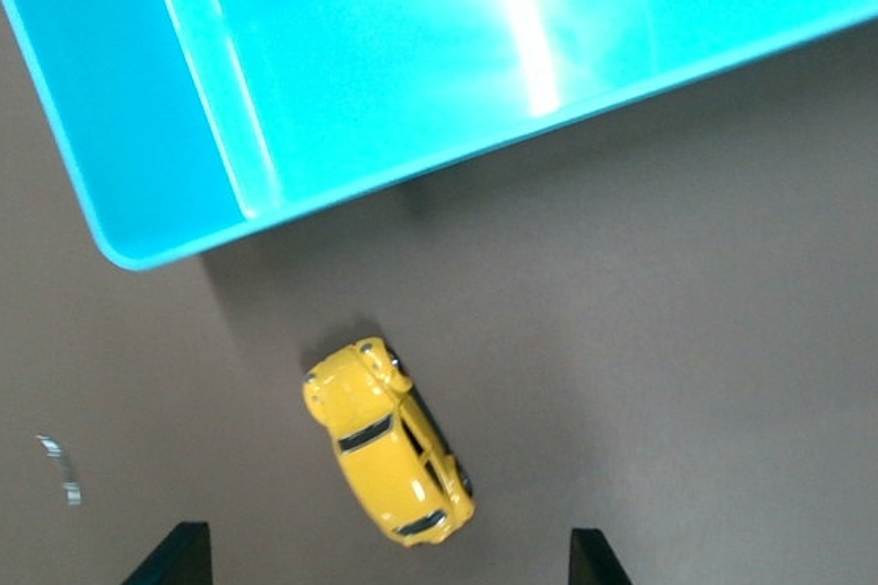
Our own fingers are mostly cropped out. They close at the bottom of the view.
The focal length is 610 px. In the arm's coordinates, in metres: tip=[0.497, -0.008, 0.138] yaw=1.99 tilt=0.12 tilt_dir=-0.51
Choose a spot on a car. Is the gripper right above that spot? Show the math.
Car: pixel (389, 463)
Where the gripper would land: (437, 409)
Offset right in the image ≈ -0.019 m
Offset up in the image ≈ -0.015 m
Image right, in the arm's axes = (cos(yaw), sin(yaw)) = (cos(1.99), sin(1.99)) = (-0.407, 0.913)
Image up, in the arm's axes = (-sin(yaw), cos(yaw)) = (-0.913, -0.407)
Move = offset right × image right + offset up × image up = -0.019 × (-0.407, 0.913) + (-0.015) × (-0.913, -0.407) = (0.021, -0.011) m
Target = tip + move = (0.497, -0.008) + (0.021, -0.011) = (0.518, -0.019) m
Distance to move = √(0.021² + (-0.011)²) = 0.024 m
Lined up (within 0.02 m)? 0.024 ≥ 0.02, so no
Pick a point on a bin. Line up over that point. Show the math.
Bin: pixel (159, 120)
Where the gripper would land: (437, 409)
Offset right in the image ≈ -0.108 m
Offset up in the image ≈ 0.134 m
Image right, in the arm's axes = (cos(yaw), sin(yaw)) = (cos(1.99), sin(1.99)) = (-0.407, 0.913)
Image up, in the arm's axes = (-sin(yaw), cos(yaw)) = (-0.913, -0.407)
Move = offset right × image right + offset up × image up = -0.108 × (-0.407, 0.913) + 0.134 × (-0.913, -0.407) = (-0.078, -0.153) m
Target = tip + move = (0.497, -0.008) + (-0.078, -0.153) = (0.419, -0.161) m
Distance to move = √((-0.078)² + (-0.153)²) = 0.172 m
Lined up already (within 0.02 m)? 0.172 ≥ 0.02, so no
